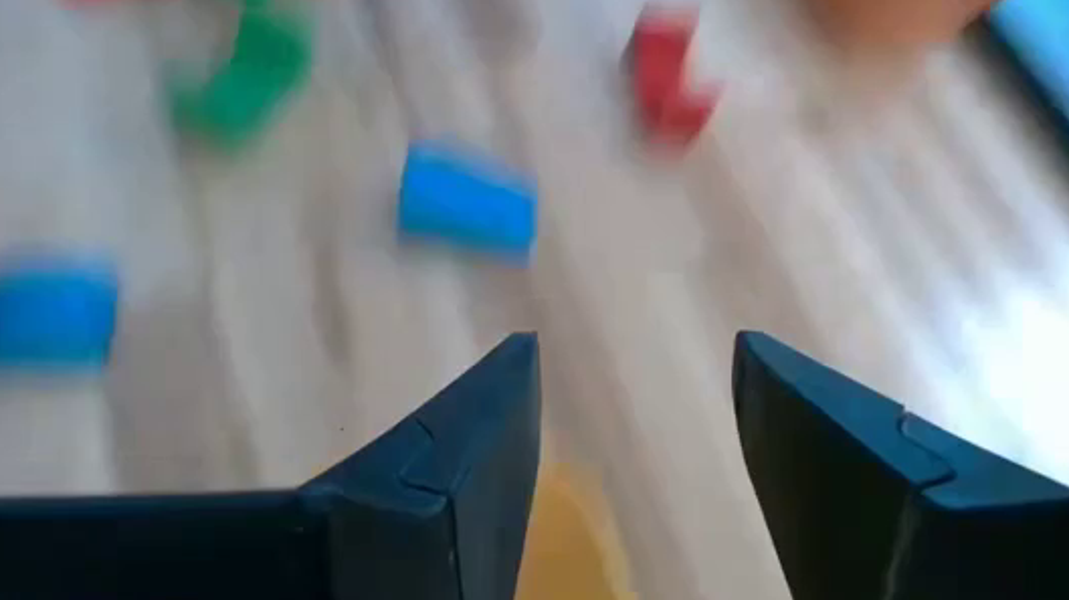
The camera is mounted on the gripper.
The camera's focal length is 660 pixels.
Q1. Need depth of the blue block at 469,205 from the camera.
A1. Approximately 287 millimeters.

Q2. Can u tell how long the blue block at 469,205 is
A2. 65 millimeters or so.

